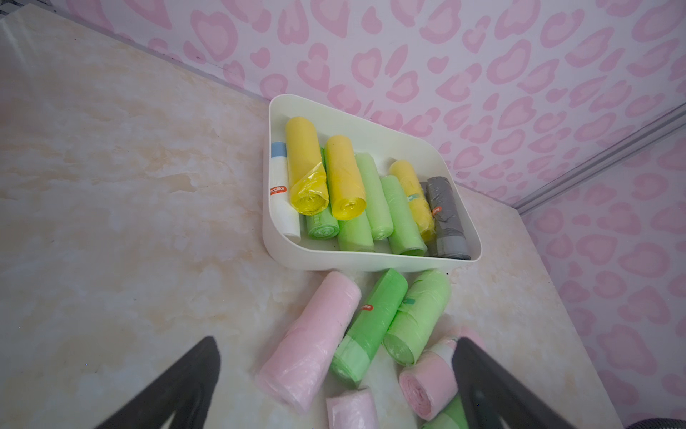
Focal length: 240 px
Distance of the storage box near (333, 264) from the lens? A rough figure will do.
301 millimeters

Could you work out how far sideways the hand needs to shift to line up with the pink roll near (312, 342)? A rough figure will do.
24 millimeters to the left

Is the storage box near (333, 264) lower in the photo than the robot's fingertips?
no

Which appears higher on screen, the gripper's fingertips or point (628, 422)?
the gripper's fingertips

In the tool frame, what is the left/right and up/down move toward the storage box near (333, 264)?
3 millimeters to the left and 101 millimeters down

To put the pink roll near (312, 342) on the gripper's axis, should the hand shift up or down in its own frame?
down

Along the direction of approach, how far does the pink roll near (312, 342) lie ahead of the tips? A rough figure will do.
100 millimeters

